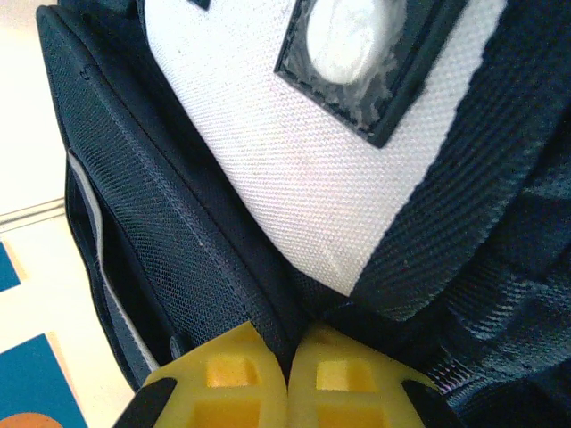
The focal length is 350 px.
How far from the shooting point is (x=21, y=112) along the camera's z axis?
0.476m

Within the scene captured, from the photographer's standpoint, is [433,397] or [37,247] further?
[37,247]

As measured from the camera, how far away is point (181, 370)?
6.6 centimetres

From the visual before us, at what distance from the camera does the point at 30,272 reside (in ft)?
2.301

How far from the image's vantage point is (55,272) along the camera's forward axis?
0.723 metres

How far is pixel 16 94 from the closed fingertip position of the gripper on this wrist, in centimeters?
52.5

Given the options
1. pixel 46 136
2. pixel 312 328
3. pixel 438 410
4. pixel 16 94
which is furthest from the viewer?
pixel 46 136

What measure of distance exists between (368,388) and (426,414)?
12 mm

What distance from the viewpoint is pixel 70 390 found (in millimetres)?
662

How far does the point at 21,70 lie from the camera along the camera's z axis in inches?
16.49

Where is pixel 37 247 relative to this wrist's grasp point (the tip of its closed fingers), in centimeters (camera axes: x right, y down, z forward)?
(-51.4, 3.6, 62.9)

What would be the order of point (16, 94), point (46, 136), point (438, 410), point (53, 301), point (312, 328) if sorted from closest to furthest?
1. point (438, 410)
2. point (312, 328)
3. point (16, 94)
4. point (46, 136)
5. point (53, 301)

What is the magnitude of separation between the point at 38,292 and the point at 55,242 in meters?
0.108

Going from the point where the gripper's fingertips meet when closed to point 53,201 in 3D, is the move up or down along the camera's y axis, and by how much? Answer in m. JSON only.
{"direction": "up", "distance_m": 0.061}

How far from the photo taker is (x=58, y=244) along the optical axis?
74.5cm

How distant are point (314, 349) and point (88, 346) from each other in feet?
2.563

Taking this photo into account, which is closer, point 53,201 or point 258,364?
point 258,364

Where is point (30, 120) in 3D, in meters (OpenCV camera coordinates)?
(-0.363, -0.134, 0.498)

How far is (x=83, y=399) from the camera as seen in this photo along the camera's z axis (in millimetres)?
666

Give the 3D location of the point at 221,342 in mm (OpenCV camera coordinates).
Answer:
(-14, 28, 77)

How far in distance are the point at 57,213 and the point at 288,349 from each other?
845 mm

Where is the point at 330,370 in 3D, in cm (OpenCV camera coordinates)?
(0.9, 3.1, 7.0)

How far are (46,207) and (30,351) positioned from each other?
29.2 centimetres

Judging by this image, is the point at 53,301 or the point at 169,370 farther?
the point at 53,301

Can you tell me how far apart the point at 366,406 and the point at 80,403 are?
0.795 meters

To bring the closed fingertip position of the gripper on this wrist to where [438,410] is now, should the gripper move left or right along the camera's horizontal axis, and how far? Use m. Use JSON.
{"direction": "right", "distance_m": 0.023}

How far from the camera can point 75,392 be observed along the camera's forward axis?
0.664 meters
